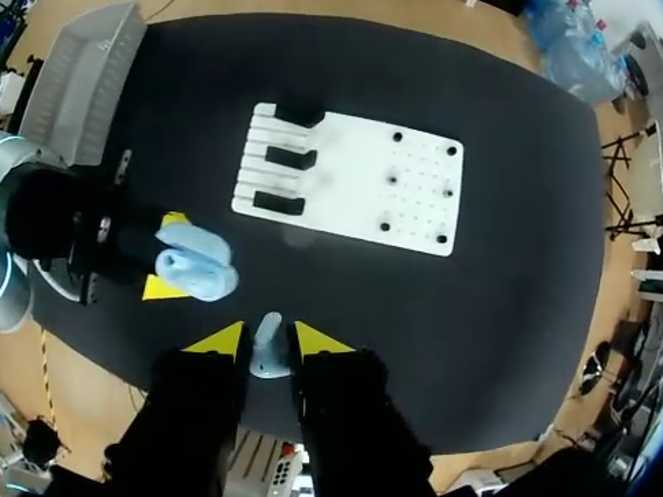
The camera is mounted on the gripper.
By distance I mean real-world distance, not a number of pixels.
[request] For the log: distance between pixel (218, 220) and pixel (402, 64)? Round it. Use a full sentence.
[reply] Pixel (218, 220) and pixel (402, 64) sit about 36 cm from each other.
[request] how about pixel (218, 220), is it farther than 15 cm from the camera
[reply] yes
[request] Between pixel (101, 191) and pixel (67, 88), how far is it? Round it. Use a full sentence.
[reply] In the real scene, pixel (67, 88) and pixel (101, 191) are separated by 52 cm, point to point.
[request] Compute the depth of pixel (67, 88) in camera coordinates. Round it. Use a full sentence.
[reply] The distance between the lens and pixel (67, 88) is 35 cm.
[request] At what distance from the camera does pixel (183, 67) appear? Round it. Use a full sentence.
[reply] Pixel (183, 67) sits 36 cm from the camera.
[request] distance from camera to pixel (127, 37)? Round it. Use a full sentence.
[reply] The distance between the camera and pixel (127, 37) comes out to 31 cm.
[request] Pixel (402, 64): more than 30 cm from the lens or not?
[reply] yes
[request] Compare the depth of pixel (295, 36) and pixel (101, 191); which is closer to the camera? Use a full sentence.
[reply] In this photo, of pixel (295, 36) and pixel (101, 191), the one closer to the camera is pixel (101, 191).
